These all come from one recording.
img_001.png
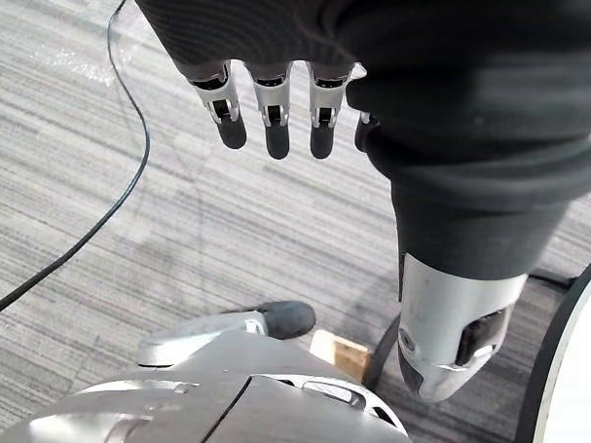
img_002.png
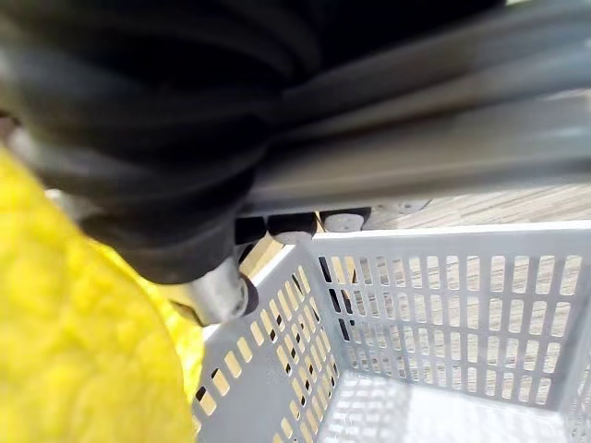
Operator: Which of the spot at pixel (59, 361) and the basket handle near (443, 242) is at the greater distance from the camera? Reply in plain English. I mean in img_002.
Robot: Between the spot at pixel (59, 361) and the basket handle near (443, 242), the more distant from the lens is the basket handle near (443, 242).
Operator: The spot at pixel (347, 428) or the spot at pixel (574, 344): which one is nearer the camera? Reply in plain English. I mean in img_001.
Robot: In the comparison between the spot at pixel (347, 428) and the spot at pixel (574, 344), the closer to the camera is the spot at pixel (347, 428).
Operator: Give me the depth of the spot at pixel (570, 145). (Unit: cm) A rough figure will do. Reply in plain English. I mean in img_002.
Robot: Relative to the camera, the spot at pixel (570, 145) sits at a depth of 5 cm.
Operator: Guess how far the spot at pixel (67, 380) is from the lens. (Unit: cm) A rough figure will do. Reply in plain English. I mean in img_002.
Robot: The range from the camera to the spot at pixel (67, 380) is 6 cm.
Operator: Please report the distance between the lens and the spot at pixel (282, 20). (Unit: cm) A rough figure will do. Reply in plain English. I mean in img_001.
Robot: The distance from the camera to the spot at pixel (282, 20) is 7 cm.
